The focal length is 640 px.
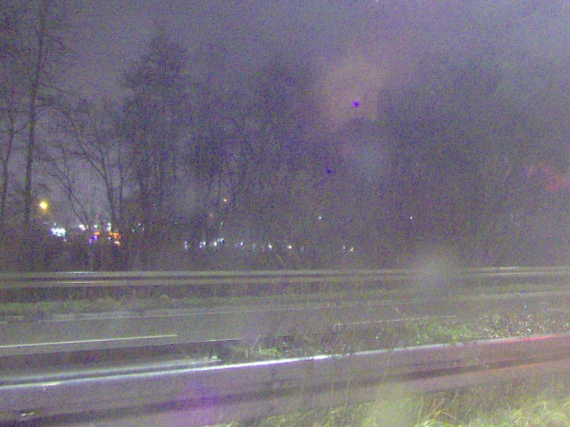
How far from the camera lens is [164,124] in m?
41.1

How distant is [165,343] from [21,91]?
33.5 m

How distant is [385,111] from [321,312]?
52.3 m

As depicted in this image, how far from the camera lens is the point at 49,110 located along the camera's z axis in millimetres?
37132

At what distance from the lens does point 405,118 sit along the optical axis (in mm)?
55104

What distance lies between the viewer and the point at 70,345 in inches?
324

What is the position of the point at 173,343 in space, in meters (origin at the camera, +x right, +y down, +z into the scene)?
(-1.47, 1.64, 8.39)

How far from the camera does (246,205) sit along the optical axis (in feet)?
75.7

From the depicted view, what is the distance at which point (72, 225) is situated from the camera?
55.0 feet

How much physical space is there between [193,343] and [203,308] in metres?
5.60

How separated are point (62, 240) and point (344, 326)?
13977 mm

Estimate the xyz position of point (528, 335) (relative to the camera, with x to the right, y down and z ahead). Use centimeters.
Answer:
(175, 84, 452)

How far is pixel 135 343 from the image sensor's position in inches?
334

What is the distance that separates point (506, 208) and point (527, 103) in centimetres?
433

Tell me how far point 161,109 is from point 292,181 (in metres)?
21.7

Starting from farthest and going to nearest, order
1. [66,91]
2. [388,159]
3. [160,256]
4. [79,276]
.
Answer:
[388,159] > [66,91] > [160,256] > [79,276]

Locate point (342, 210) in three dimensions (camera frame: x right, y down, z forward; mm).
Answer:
(1960, -88, 21983)

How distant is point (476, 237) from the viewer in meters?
26.6

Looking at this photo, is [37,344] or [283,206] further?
[283,206]

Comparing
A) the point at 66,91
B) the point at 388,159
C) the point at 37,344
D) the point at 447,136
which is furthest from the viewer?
the point at 388,159

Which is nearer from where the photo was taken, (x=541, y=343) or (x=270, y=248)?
(x=541, y=343)

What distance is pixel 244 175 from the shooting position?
77.4 feet

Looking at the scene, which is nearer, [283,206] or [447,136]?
[283,206]
